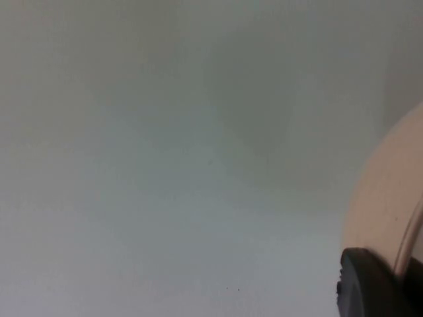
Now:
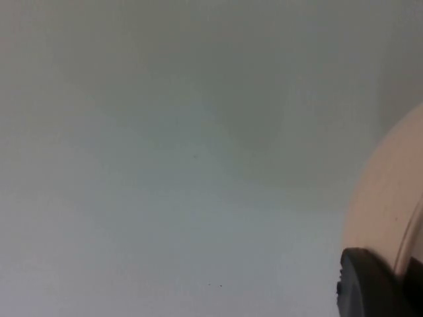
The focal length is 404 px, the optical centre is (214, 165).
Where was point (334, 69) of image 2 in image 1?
[350, 72]
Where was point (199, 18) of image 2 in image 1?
[213, 25]
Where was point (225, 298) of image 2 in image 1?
[243, 302]
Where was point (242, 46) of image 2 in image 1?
[256, 51]
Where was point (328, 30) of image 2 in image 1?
[342, 33]
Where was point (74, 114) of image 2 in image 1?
[92, 121]
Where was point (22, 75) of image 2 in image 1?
[42, 84]
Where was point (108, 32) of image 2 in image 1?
[125, 40]
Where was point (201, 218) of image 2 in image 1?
[217, 222]
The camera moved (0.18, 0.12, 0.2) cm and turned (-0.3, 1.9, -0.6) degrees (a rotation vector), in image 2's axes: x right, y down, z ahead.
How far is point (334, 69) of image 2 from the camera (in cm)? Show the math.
Same point in image 1: (350, 72)
Lens distortion: small
With the camera's turn undone = (350, 72) rotated by (0.3, -1.9, 0.6) degrees = (336, 72)
Disparity in y = 72 - 69 = 3 px, too small to triangulate
Depth by eye ~ 25.1 cm
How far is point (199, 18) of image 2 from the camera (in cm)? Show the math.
Same point in image 1: (213, 25)
Lens distortion: small
With the camera's turn undone = (213, 25) rotated by (0.3, -1.9, 0.6) degrees = (201, 22)
Disparity in y = 22 - 18 = 4 px, too small to triangulate
Depth by eye ~ 24.5 cm
